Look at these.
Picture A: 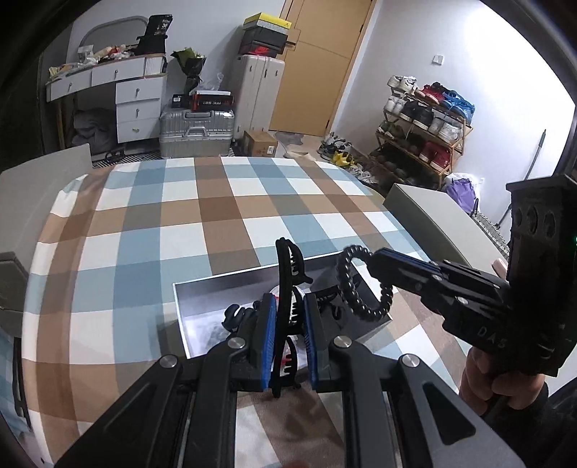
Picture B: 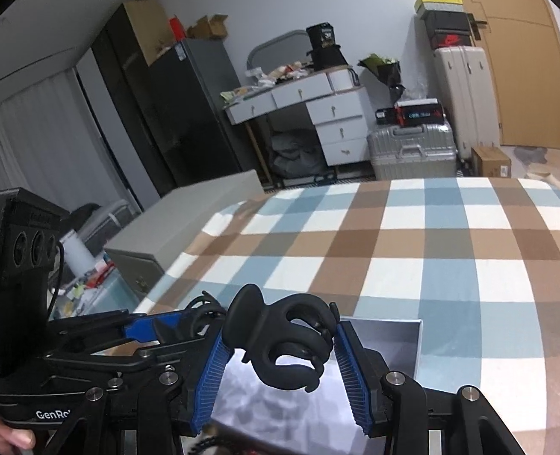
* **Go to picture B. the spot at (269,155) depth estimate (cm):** 205
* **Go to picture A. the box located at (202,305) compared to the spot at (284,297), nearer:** spot at (284,297)
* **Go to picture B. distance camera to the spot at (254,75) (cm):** 163
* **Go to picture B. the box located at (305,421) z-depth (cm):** 16
